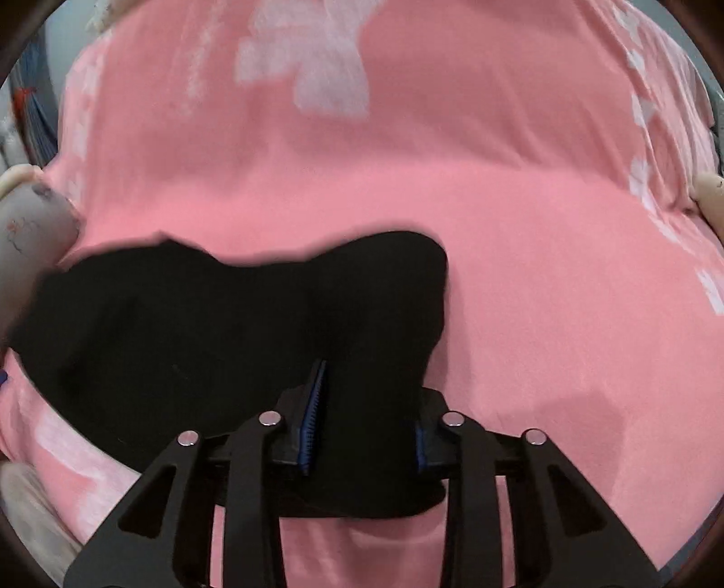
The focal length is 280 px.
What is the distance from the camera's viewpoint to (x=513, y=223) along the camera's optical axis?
0.769 ft

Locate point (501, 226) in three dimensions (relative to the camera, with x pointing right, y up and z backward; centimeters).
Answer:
(13.2, 6.4, -23.3)

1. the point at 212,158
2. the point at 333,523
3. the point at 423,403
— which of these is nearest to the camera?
the point at 423,403

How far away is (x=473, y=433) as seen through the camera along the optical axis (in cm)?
6.7

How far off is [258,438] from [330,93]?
38.6 cm

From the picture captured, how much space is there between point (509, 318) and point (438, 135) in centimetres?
26.7

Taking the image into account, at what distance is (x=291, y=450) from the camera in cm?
6.7

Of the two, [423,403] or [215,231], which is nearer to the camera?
[423,403]

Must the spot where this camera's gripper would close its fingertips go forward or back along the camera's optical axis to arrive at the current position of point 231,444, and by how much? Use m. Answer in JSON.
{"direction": "back", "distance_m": 0.067}

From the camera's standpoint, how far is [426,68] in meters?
0.272

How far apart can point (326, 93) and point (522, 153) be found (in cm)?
27.8

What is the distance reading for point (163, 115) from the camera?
304mm

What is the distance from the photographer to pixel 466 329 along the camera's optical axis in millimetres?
167

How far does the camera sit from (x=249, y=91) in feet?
0.979

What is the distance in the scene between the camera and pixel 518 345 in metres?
0.152

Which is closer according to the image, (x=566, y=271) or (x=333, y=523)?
(x=333, y=523)

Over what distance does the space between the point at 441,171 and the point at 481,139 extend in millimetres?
80

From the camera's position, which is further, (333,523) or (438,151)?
(438,151)

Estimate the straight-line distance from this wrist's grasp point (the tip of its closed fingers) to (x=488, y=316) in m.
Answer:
0.095

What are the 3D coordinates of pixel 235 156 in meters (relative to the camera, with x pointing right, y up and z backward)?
(-0.180, 0.202, -0.341)

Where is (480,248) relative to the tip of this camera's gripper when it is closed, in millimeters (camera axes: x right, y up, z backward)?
(99, 76, -87)

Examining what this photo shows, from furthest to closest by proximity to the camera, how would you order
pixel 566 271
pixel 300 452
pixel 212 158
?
pixel 212 158 → pixel 566 271 → pixel 300 452

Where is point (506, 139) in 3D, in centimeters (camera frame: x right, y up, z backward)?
(19.8, 21.2, -30.0)

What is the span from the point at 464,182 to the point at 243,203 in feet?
0.956

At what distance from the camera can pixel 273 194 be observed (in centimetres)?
34.7

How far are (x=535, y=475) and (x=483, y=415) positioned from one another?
86 mm

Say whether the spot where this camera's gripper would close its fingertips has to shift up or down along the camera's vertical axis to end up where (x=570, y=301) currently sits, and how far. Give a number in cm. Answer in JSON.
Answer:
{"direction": "up", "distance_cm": 3.2}
